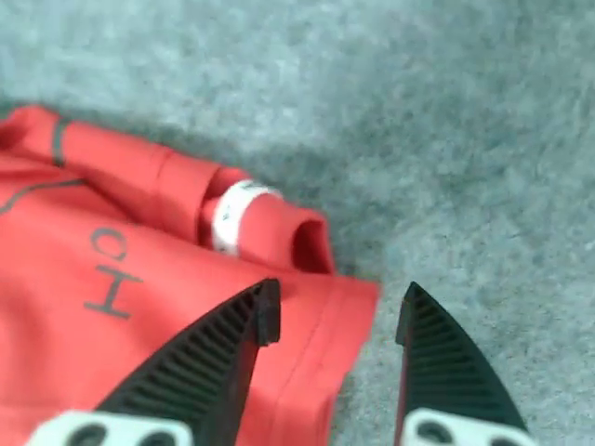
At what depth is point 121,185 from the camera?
144 mm

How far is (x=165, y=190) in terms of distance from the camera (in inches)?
5.61

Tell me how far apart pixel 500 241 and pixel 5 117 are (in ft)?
0.601

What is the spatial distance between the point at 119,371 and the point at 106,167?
0.073m

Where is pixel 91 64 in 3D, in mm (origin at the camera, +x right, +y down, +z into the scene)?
(-71, -53, 140)

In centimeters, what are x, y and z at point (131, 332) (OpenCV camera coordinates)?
(-6.2, 3.9, 14.9)

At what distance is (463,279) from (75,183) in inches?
5.77

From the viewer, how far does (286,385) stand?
159 millimetres

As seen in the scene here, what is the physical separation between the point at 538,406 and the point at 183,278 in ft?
0.540

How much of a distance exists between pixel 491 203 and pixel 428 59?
0.057 m

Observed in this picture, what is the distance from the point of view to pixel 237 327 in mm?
109

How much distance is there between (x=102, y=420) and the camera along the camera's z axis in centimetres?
7.1

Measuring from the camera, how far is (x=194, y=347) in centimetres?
9.8

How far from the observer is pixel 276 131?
0.147 m

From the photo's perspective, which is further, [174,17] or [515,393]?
[515,393]

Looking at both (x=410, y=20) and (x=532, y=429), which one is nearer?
(x=410, y=20)

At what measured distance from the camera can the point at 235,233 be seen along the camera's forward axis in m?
0.145

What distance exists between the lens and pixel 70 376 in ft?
0.503

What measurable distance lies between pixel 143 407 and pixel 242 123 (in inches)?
3.79

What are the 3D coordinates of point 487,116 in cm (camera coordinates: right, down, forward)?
(6.1, -3.6, 14.3)

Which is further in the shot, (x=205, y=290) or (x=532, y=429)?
(x=532, y=429)
